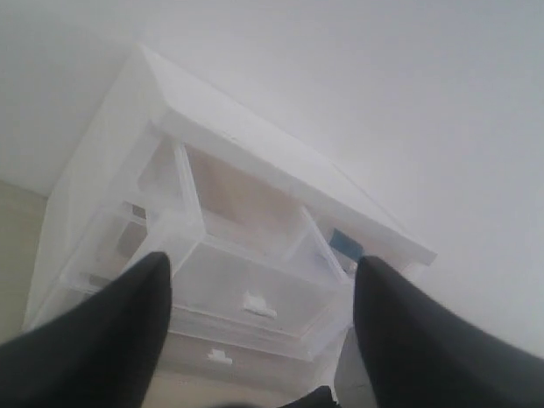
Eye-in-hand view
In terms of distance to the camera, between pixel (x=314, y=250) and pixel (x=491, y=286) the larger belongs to pixel (x=491, y=286).
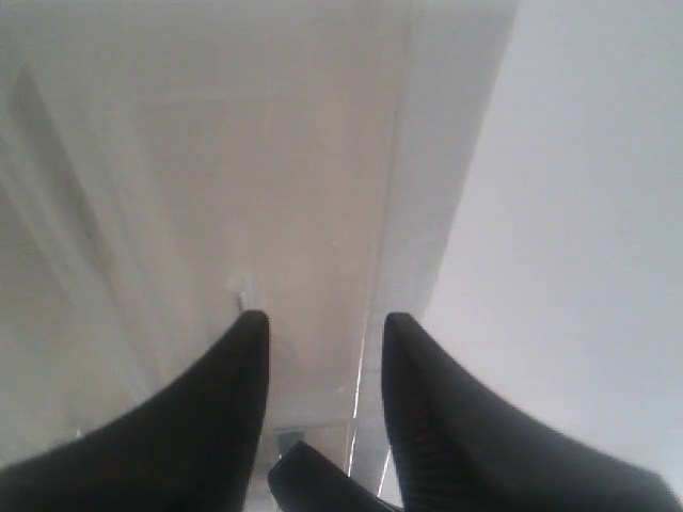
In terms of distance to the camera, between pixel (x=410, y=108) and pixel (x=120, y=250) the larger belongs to pixel (x=120, y=250).
